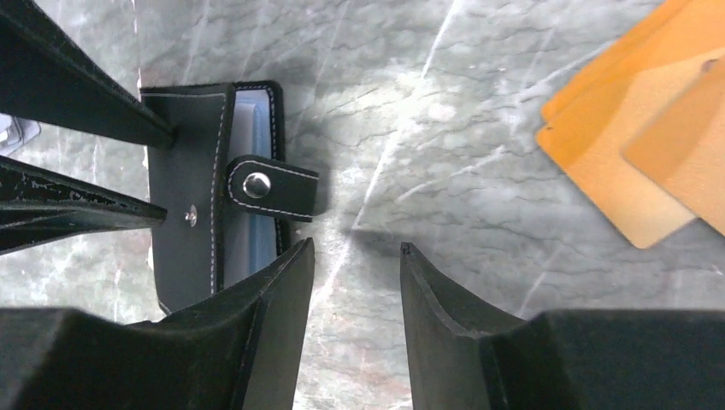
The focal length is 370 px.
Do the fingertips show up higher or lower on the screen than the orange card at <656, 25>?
lower

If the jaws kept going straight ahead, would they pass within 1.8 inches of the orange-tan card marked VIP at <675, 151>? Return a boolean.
false

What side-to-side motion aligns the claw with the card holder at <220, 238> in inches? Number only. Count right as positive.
-2.0

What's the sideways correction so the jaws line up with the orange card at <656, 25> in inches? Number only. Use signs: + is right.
3.7

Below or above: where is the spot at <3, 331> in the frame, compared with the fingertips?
below

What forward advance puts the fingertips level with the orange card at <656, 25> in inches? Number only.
1.3

